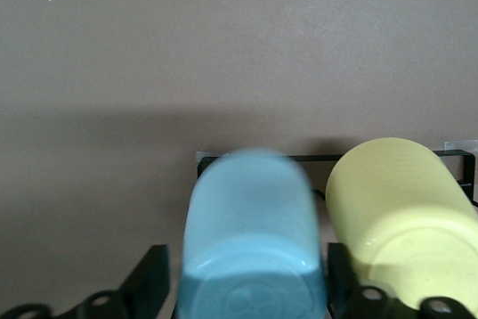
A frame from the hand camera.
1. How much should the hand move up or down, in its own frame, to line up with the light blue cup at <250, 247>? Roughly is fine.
Up: 21mm
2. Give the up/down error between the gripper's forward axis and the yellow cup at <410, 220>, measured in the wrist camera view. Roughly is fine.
Up: 28mm
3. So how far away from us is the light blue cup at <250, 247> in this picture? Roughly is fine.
127mm
